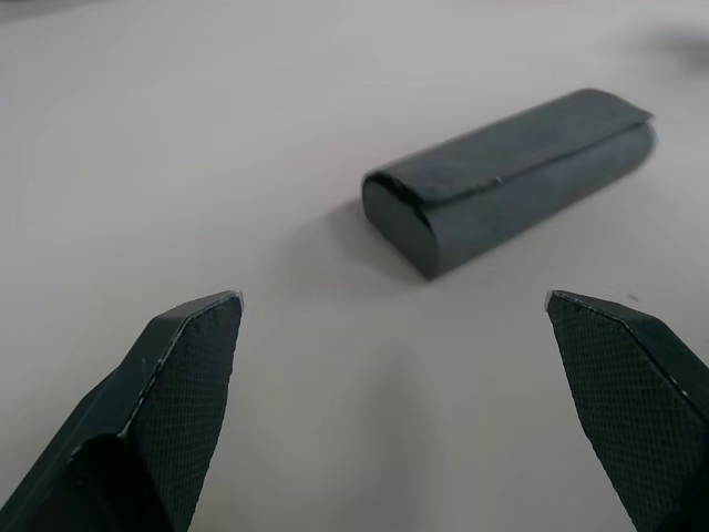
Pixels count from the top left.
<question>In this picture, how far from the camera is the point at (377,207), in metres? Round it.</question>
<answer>0.20</answer>
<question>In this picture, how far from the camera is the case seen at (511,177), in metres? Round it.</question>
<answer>0.19</answer>
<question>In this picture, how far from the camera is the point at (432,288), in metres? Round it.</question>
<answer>0.20</answer>
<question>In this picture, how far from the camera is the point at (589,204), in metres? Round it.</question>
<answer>0.24</answer>
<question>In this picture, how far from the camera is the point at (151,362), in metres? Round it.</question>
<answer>0.06</answer>
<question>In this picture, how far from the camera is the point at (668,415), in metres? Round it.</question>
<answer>0.06</answer>
